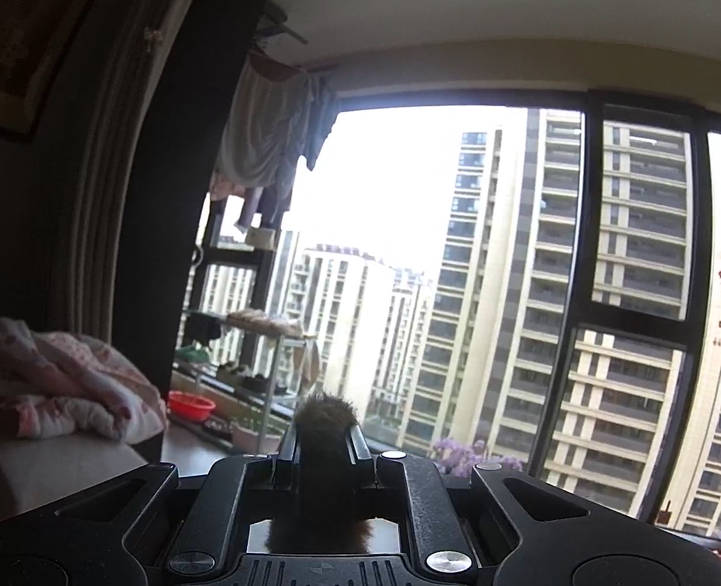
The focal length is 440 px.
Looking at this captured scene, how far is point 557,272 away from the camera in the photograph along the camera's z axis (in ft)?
6.99

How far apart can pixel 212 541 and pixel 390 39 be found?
9.719 feet

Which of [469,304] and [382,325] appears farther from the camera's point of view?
[382,325]

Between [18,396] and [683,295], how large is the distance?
240.1cm

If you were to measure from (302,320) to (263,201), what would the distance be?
0.86m

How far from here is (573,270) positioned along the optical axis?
1.99m

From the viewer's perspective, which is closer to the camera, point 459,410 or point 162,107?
point 162,107

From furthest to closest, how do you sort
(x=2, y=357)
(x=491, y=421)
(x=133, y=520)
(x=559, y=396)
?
(x=491, y=421) → (x=559, y=396) → (x=2, y=357) → (x=133, y=520)

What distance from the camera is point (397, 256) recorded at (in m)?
2.63

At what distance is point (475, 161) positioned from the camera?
95.71 inches

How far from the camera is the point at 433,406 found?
2.40 metres

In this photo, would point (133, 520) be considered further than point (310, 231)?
No

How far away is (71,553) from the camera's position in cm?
5.0

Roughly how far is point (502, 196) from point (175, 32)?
1.90m

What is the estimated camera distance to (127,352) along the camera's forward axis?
3.267ft

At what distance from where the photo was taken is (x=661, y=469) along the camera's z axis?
161.6 centimetres

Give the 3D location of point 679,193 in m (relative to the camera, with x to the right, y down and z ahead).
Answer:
(1.614, -0.533, 1.724)

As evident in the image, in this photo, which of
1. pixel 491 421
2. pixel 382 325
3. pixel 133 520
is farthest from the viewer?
pixel 382 325

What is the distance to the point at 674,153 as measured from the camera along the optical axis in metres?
1.74

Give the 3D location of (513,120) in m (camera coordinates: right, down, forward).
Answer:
(0.913, -1.019, 2.324)

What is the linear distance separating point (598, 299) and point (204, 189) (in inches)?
70.58

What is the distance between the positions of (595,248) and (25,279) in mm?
2321

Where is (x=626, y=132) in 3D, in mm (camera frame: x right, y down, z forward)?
(1415, -869, 1884)
